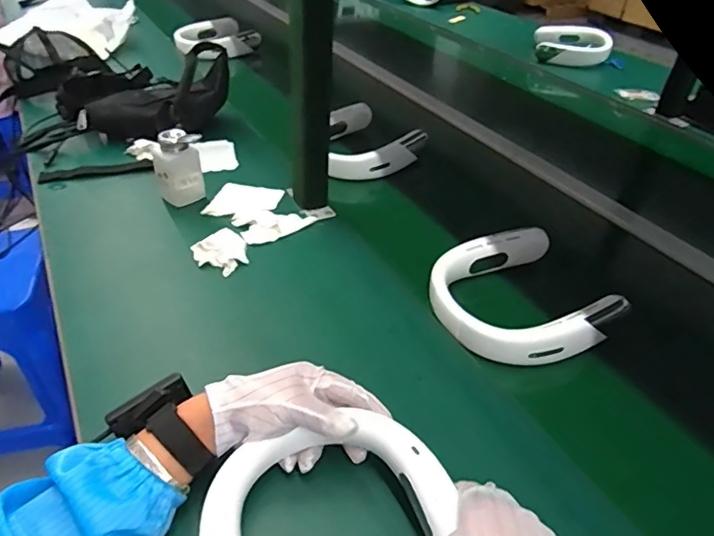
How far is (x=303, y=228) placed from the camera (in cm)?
75.6

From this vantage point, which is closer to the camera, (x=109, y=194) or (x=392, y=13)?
(x=109, y=194)

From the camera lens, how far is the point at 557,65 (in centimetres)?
147.4

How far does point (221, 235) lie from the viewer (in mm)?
729

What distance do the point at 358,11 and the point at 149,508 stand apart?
2528mm

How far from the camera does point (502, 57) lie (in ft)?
4.973

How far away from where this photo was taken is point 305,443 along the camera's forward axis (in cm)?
45.3

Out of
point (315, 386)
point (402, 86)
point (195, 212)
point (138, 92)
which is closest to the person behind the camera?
point (315, 386)

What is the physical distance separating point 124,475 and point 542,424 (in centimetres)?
44.7

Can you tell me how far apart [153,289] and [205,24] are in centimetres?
112.0

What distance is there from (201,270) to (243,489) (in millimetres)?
332

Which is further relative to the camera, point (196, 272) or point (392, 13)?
point (392, 13)

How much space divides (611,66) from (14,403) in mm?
1887

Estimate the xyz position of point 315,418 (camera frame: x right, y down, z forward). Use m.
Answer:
(-0.033, 0.120, 0.423)

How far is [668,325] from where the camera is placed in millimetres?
1333

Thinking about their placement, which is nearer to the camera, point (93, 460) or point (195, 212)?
point (93, 460)

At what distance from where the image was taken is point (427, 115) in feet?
4.051

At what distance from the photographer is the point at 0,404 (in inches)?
55.65

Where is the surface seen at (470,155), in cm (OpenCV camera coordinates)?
(26.8, -26.4, 123.9)

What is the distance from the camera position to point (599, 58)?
4.830 feet

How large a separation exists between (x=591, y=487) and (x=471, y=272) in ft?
0.919

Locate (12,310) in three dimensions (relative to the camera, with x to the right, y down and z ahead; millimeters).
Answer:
(-666, 83, 1019)

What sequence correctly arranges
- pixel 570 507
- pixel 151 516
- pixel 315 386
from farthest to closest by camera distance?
1. pixel 570 507
2. pixel 315 386
3. pixel 151 516
